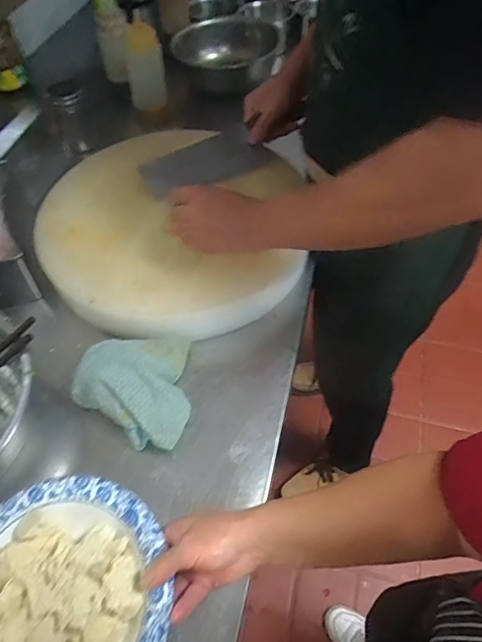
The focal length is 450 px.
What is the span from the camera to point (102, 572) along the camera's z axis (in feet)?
1.372

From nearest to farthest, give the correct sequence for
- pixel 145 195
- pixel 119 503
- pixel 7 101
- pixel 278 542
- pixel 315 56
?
pixel 278 542
pixel 119 503
pixel 315 56
pixel 145 195
pixel 7 101

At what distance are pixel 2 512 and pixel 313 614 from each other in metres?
0.861

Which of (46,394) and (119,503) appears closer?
(119,503)

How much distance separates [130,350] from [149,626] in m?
0.273

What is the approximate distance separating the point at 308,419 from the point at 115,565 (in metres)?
1.045

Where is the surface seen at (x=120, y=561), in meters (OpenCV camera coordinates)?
(-0.113, 0.226, 0.423)

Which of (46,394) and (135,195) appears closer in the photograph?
(46,394)

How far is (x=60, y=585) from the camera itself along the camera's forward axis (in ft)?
1.298

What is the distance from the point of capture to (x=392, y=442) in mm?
1412

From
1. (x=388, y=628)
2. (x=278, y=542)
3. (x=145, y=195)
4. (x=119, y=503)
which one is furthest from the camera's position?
(x=145, y=195)

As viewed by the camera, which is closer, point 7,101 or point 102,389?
point 102,389

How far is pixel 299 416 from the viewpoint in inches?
55.54

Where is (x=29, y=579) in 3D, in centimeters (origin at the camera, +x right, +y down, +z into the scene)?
(-18.5, 22.6, 39.3)

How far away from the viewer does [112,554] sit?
0.429 metres

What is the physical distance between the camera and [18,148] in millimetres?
909

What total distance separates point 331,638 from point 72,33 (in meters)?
1.504

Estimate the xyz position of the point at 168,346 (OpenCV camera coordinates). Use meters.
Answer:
(-0.092, 0.032, 0.570)

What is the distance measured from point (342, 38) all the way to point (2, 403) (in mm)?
575

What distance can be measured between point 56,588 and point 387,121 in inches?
23.04

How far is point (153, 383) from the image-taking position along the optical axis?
519mm

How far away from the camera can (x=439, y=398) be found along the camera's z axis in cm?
161.4

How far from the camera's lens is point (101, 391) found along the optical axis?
0.507 m
